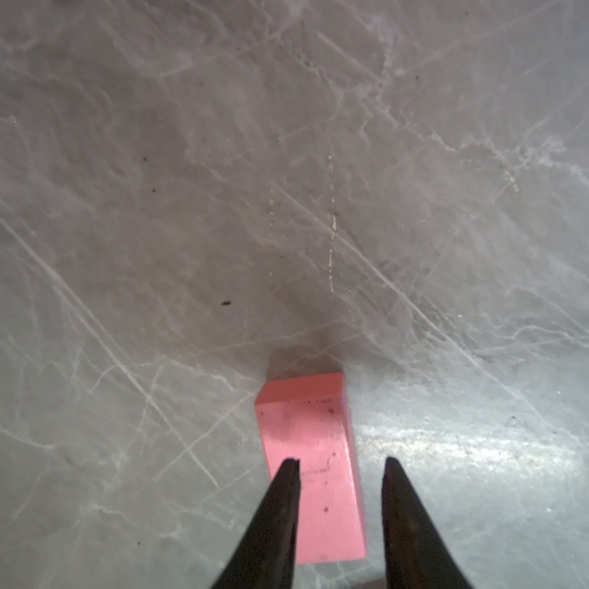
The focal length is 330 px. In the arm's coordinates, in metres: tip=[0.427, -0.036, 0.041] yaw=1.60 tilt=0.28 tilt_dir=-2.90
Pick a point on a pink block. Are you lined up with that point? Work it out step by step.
Pink block: at (309, 448)
Where the gripper would land: (340, 447)
Gap right in the picture ≈ -0.009 m
Gap up in the picture ≈ -0.001 m
Picture right, in the arm's axes = (cos(yaw), sin(yaw)) = (cos(1.60), sin(1.60)) = (-0.029, 1.000)
Picture up, in the arm's axes = (-sin(yaw), cos(yaw)) = (-1.000, -0.029)
Move = gap right × picture right + gap up × picture up = -0.009 × (-0.029, 1.000) + (-0.001) × (-1.000, -0.029) = (0.001, -0.009) m
Target = tip + move = (0.427, -0.036) + (0.001, -0.009) = (0.428, -0.045) m
Distance to move = √(0.001² + (-0.009)²) = 0.009 m
Lined up (within 0.02 m)? 0.009 < 0.02, so yes
